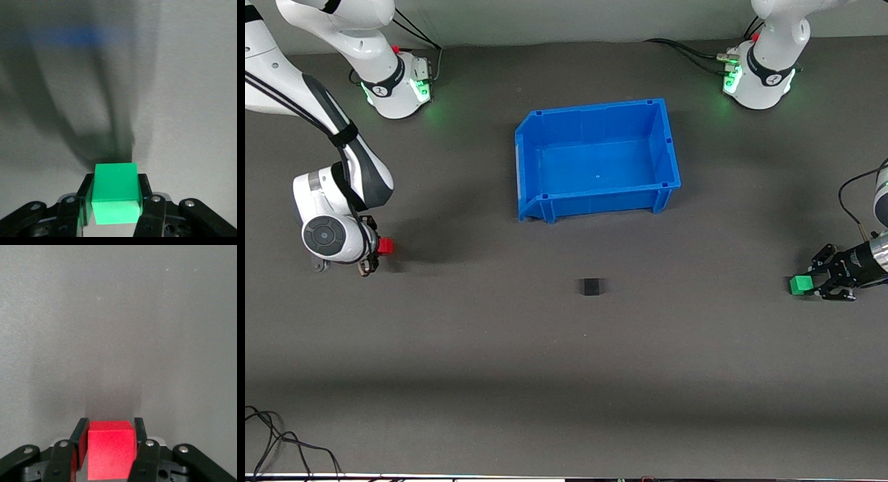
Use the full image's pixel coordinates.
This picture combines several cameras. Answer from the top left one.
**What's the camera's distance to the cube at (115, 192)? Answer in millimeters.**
137 millimeters

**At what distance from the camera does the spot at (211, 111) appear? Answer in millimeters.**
144 millimeters

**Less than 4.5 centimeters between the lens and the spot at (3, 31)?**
No

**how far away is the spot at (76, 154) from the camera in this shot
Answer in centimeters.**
15.9 centimeters

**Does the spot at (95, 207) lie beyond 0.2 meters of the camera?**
No

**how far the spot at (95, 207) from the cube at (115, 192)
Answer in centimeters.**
1.7 centimeters

